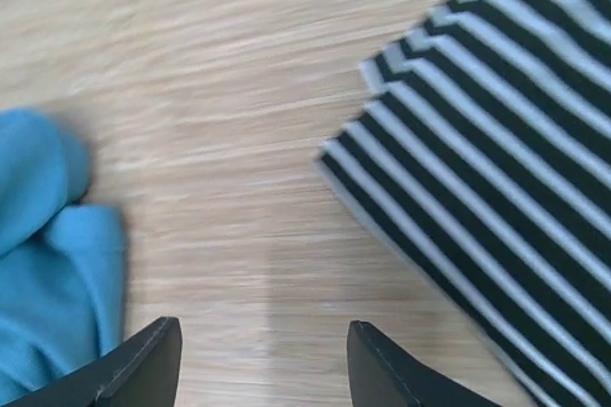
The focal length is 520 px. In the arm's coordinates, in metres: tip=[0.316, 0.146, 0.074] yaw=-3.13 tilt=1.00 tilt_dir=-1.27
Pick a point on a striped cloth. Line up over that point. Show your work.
Striped cloth: pixel (518, 154)
Spot straight below the gripper: (323, 325)
Gap right in the picture ≈ 0.069 m
Gap up in the picture ≈ 0.053 m
Picture right, in the arm's axes = (cos(yaw), sin(yaw)) = (cos(-3.13), sin(-3.13)) = (-1.000, -0.012)
Picture up, in the arm's axes = (-sin(yaw), cos(yaw)) = (0.012, -1.000)
Move = gap right · picture right + gap up · picture up = 0.069 · (-1.000, -0.012) + 0.053 · (0.012, -1.000) = (-0.068, -0.054) m
Goal = tip + move = (0.316, 0.146) + (-0.068, -0.054) = (0.248, 0.092) m
Length of the move = √((-0.068)² + (-0.054)²) = 0.087 m
Already lined up (within 0.02 m)? 0.087 ≥ 0.02, so no
